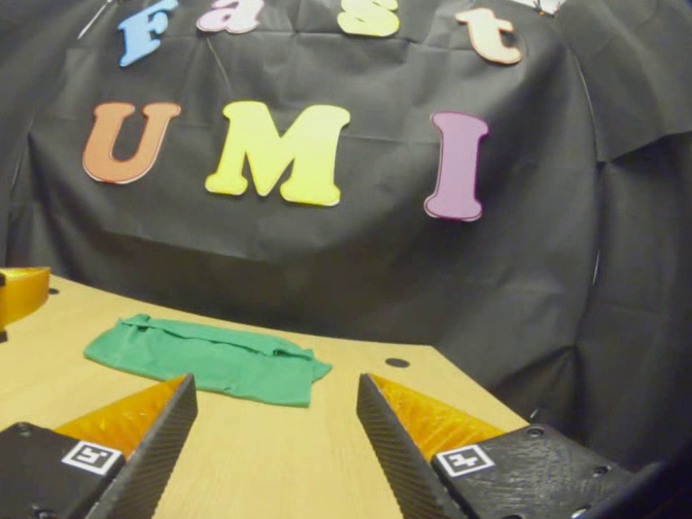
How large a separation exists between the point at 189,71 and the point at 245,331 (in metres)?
0.867

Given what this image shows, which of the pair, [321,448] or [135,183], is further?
[135,183]

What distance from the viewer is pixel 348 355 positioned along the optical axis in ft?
2.179

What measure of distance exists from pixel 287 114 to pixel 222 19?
0.520m

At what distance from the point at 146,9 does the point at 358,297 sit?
55.29 inches

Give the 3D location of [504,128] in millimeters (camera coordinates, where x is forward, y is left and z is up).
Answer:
(760, -453, 386)

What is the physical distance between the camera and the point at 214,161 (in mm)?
773

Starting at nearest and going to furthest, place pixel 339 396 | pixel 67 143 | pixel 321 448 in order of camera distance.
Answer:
pixel 321 448
pixel 339 396
pixel 67 143

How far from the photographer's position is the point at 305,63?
78.0 cm

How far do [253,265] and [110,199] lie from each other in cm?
47.2

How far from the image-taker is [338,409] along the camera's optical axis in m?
0.437

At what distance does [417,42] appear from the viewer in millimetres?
780

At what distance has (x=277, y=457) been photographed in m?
0.298

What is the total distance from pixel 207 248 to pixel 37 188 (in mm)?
665

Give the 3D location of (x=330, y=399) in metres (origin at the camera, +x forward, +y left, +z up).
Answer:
(0.465, 0.015, -0.244)

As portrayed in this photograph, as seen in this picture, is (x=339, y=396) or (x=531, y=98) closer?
(x=339, y=396)

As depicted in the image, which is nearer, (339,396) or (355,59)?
(339,396)

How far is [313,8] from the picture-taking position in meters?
0.763

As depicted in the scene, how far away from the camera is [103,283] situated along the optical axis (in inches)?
29.31

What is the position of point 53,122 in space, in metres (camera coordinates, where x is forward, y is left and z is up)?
(0.661, 0.945, 0.508)

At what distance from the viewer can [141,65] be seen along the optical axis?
73.2 centimetres

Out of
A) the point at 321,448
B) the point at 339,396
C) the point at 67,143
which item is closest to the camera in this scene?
the point at 321,448

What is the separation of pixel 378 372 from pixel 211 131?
2.587ft
